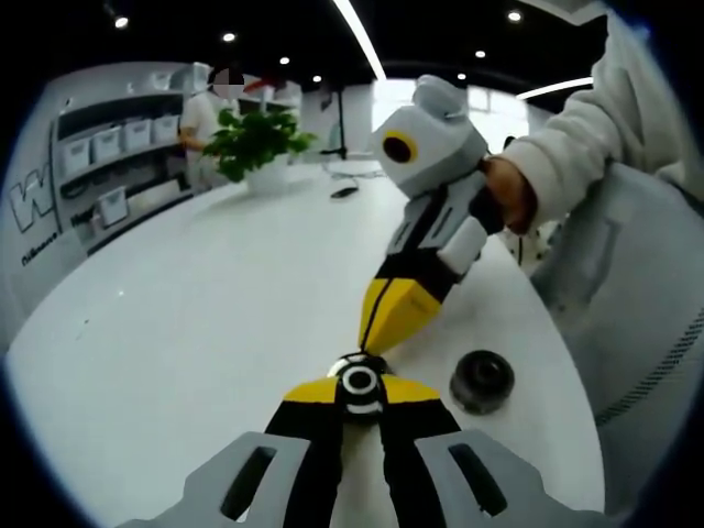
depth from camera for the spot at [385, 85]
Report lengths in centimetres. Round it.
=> I'd say 384 centimetres.
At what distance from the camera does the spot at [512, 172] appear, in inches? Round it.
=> The spot at [512, 172] sits about 6 inches away.
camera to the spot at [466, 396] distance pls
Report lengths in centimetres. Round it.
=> I'd estimate 11 centimetres.
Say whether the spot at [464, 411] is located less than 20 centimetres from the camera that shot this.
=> Yes.
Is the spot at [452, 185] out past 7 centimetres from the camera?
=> Yes.
